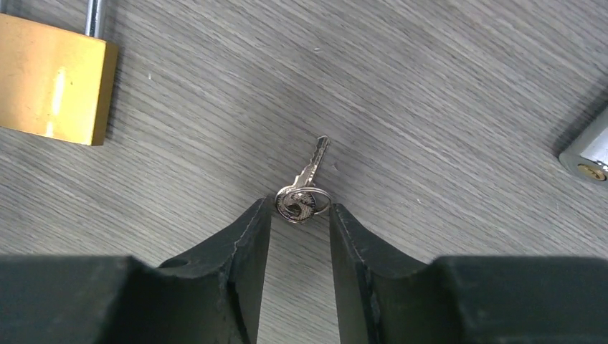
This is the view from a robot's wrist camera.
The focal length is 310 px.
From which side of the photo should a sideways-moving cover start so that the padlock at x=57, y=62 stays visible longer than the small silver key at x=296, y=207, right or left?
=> right
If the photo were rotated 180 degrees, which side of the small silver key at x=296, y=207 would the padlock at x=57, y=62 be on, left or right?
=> right
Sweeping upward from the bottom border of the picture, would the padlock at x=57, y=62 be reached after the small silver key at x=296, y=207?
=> yes
